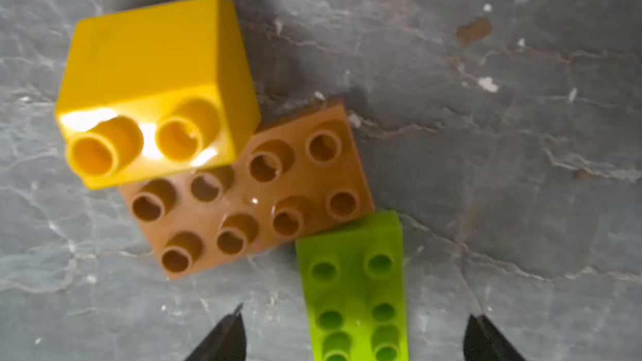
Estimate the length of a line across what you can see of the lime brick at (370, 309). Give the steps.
True size: about 3.0 cm
Edges: (308, 320), (406, 304)
Apparent size = sqrt((406 - 308)^2 + (320 - 304)^2) = 99 px
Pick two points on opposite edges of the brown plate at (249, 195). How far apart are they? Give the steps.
True size: about 6.3 cm
Edges: (146, 238), (358, 154)
Apparent size = sqrt((358 - 146)^2 + (238 - 154)^2) = 228 px
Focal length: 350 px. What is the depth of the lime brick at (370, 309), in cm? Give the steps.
Distance from the camera = focal length * true size / apparent size = 350 * 3.0 / 99 = 10.6 cm
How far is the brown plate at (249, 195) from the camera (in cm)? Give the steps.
Distance from the camera = focal length * true size / apparent size = 350 * 6.3 / 228 = 9.7 cm
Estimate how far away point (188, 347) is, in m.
0.12
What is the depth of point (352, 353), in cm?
11.1
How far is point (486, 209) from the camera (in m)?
0.11
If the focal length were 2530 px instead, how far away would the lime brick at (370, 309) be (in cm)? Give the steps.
Distance from the camera = focal length * true size / apparent size = 2530 * 3.0 / 99 = 76.7 cm
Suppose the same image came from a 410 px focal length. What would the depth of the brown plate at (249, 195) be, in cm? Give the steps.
Distance from the camera = focal length * true size / apparent size = 410 * 6.3 / 228 = 11.3 cm
